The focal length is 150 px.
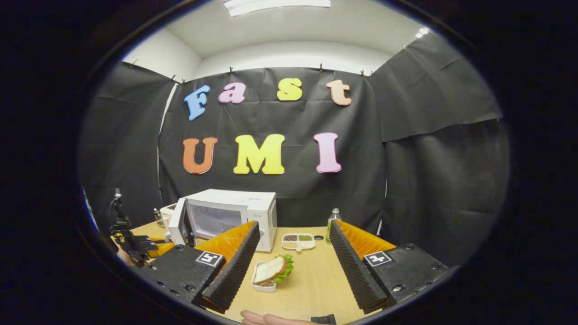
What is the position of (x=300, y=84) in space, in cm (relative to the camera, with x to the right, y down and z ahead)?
(7.5, -69.9, 93.5)

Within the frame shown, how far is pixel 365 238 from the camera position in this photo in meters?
0.093

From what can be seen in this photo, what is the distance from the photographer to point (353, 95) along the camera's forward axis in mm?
904

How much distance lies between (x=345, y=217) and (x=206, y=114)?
131.6 centimetres

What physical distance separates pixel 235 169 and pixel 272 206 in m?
0.455

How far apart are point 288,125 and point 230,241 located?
91.6 centimetres

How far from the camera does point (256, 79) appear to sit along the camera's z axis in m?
0.947

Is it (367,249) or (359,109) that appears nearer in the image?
(367,249)

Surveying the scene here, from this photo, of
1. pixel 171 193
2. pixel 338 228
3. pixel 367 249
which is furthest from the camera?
pixel 171 193

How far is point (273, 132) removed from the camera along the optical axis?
935 mm

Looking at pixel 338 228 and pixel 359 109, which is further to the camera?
pixel 359 109

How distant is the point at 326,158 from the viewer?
905mm

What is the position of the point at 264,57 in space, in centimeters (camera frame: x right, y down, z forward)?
(-25.5, -121.3, 102.9)

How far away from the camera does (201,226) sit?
1.988ft

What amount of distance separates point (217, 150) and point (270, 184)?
46.4 cm

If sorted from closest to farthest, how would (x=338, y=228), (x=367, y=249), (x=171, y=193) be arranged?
1. (x=367, y=249)
2. (x=338, y=228)
3. (x=171, y=193)

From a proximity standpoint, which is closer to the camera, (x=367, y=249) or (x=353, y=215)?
(x=367, y=249)

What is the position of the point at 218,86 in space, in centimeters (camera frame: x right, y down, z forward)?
(-58.8, -73.1, 91.1)

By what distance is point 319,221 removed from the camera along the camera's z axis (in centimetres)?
88.6

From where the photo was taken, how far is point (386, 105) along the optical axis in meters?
0.774

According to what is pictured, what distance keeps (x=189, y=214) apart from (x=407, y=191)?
1.179 metres

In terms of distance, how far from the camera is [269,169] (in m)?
0.923

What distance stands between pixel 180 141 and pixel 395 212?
1.597 metres
